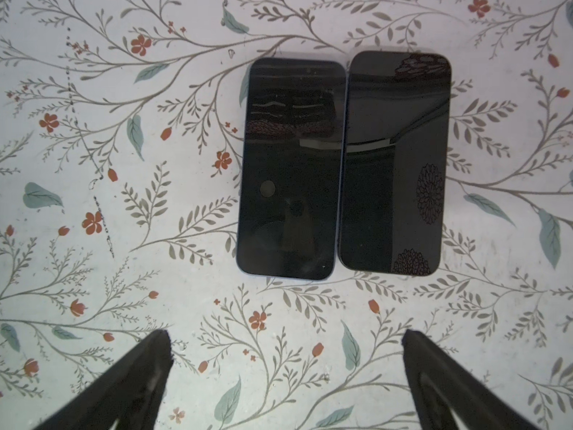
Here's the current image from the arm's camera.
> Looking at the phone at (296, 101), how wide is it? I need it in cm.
7.1 cm
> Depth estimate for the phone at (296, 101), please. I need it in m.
0.179 m
